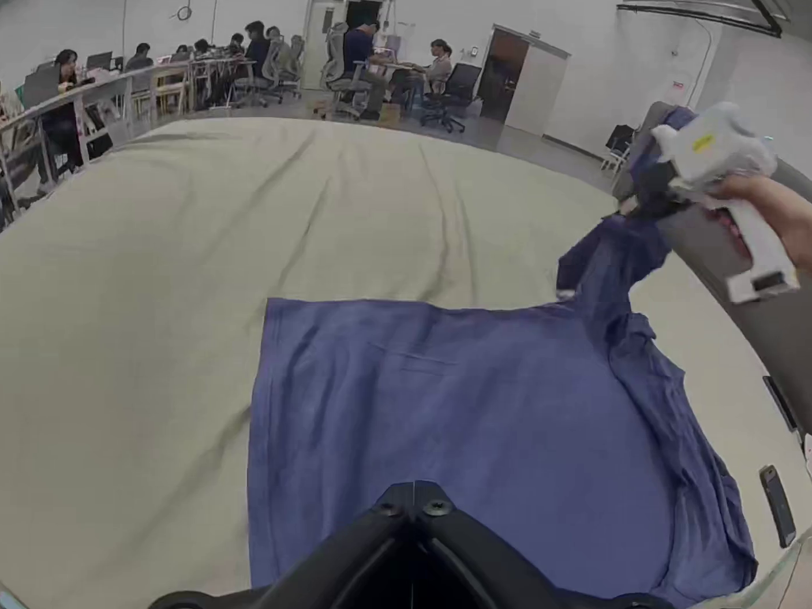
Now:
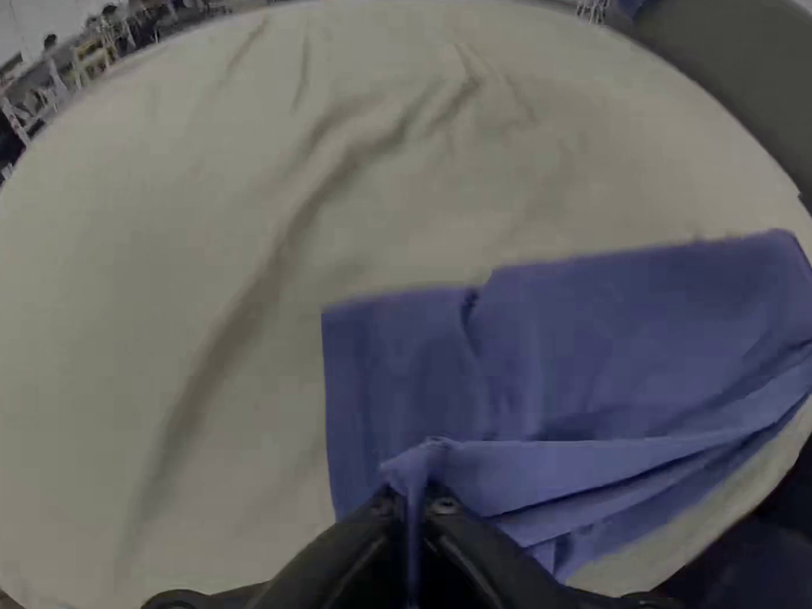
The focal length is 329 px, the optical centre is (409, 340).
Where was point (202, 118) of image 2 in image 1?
[213, 256]
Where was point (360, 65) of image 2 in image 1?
[352, 243]
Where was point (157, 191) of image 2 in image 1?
[159, 319]
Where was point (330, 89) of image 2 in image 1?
[317, 268]
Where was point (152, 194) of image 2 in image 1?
[155, 320]
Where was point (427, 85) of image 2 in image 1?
[396, 283]
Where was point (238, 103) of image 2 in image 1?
[244, 253]
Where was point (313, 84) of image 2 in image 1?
[306, 256]
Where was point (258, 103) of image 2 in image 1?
[258, 261]
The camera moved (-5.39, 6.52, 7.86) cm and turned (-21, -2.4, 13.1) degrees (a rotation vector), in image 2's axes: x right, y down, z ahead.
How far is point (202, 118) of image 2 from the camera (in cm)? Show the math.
Same point in image 1: (213, 256)
Lens distortion: too large to triangulate
Depth ≈ 27.1 cm
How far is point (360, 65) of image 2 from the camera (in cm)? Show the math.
Same point in image 1: (352, 243)
Lens distortion: too large to triangulate
Depth ≈ 31.8 cm
